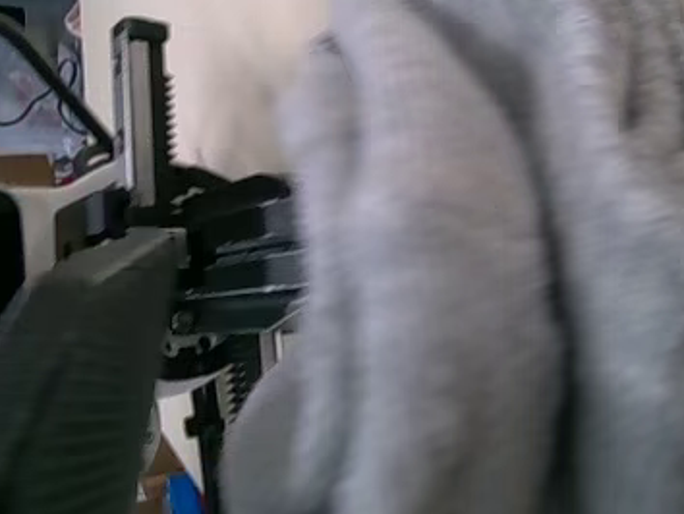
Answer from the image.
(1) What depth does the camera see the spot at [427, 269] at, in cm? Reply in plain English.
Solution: Maybe 6.8 centimeters.
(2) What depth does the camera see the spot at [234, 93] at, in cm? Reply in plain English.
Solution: Maybe 27.4 centimeters.
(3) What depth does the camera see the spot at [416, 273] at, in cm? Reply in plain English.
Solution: Maybe 6.8 centimeters.
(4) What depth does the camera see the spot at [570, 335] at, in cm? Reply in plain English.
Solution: Maybe 7.2 centimeters.
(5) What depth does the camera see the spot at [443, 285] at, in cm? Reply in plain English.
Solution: Maybe 6.8 centimeters.
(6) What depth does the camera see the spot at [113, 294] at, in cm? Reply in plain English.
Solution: Maybe 8.0 centimeters.
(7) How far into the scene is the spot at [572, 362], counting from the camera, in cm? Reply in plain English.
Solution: About 7.2 centimeters from the camera.
